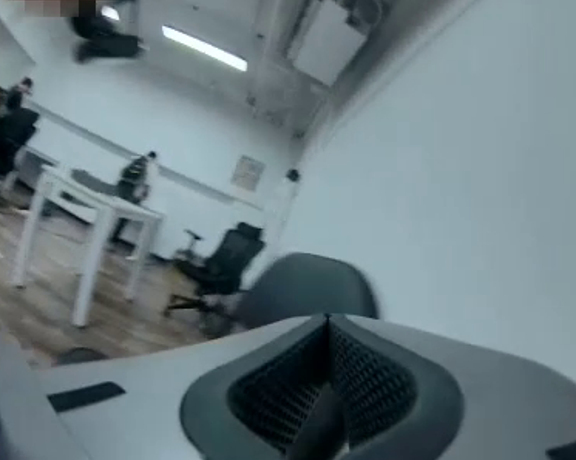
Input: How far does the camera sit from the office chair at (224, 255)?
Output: Seen from the camera, the office chair at (224, 255) lies at a depth of 8.3 ft.
